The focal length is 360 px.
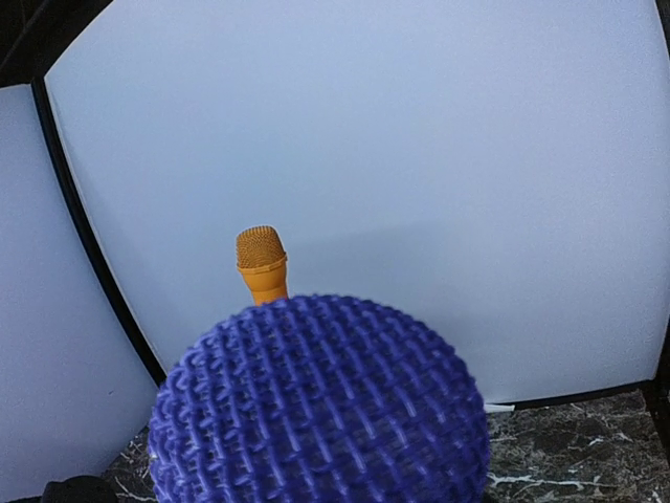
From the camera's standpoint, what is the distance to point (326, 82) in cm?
46.5

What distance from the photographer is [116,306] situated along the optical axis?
82.7cm

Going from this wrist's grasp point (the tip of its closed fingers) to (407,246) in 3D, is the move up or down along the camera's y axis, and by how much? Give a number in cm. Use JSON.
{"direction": "up", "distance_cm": 6.0}

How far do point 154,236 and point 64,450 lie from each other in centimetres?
56.7

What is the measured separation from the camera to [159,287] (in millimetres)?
759

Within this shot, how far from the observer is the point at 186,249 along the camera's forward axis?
2.230 ft

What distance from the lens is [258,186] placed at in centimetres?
56.7

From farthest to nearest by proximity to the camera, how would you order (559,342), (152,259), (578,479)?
(152,259) → (559,342) → (578,479)

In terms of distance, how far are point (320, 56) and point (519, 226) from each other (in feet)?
1.203

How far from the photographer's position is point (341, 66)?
449mm

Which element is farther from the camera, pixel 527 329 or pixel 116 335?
pixel 116 335

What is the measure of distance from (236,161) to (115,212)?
1.215ft

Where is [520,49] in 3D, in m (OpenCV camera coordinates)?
(0.249, -0.258, 0.361)

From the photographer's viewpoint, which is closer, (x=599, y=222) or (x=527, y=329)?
(x=599, y=222)

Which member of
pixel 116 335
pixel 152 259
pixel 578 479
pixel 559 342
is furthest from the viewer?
pixel 116 335

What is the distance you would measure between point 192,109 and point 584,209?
63.2cm

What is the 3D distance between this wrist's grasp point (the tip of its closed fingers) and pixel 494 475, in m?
0.513

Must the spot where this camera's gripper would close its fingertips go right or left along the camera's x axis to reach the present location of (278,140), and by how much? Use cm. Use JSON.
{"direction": "left", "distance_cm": 7.1}

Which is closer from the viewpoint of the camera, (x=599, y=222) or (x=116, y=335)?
(x=599, y=222)

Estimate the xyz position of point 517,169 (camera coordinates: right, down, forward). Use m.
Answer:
(0.257, -0.111, 0.424)

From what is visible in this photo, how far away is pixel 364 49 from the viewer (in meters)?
0.428

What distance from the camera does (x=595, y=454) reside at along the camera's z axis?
14.88 inches

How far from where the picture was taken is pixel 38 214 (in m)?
0.662

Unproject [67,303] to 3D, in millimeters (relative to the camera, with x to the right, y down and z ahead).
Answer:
(-624, 123, 708)

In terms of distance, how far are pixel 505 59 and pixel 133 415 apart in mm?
1108

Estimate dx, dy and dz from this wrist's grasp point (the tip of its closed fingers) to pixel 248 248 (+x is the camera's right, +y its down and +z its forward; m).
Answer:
(-0.070, -0.055, 0.227)

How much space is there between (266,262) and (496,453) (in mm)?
475
